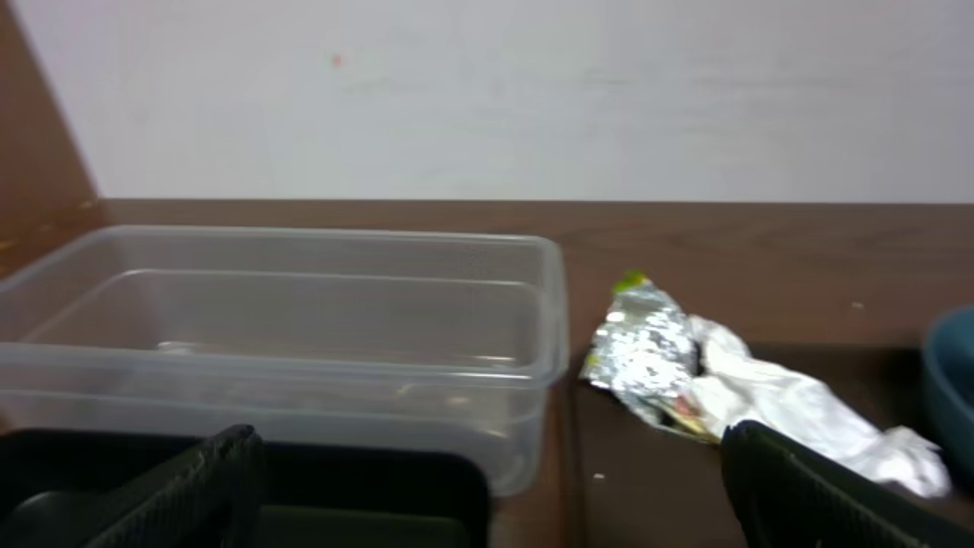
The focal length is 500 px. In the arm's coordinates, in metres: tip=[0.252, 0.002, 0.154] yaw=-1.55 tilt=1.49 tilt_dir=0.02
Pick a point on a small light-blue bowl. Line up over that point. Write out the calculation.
Small light-blue bowl: at (948, 349)
Where the gripper would land: below the picture
Offset right in the picture ≈ 0.305 m
Offset up in the picture ≈ 0.189 m
Picture right, in the arm's axes = (cos(yaw), sin(yaw)) = (cos(-1.55), sin(-1.55)) = (0.021, -1.000)
Picture up, in the arm's axes = (-sin(yaw), cos(yaw)) = (1.000, 0.021)
Move = offset right × picture right + offset up × picture up = 0.305 × (0.021, -1.000) + 0.189 × (1.000, 0.021) = (0.195, -0.301) m
New position = tip + move = (0.252, 0.002) + (0.195, -0.301) = (0.447, -0.299) m
Length of the move = √(0.195² + (-0.301)²) = 0.359 m
Lined up before moving (within 0.02 m)? 0.359 ≥ 0.02, so no
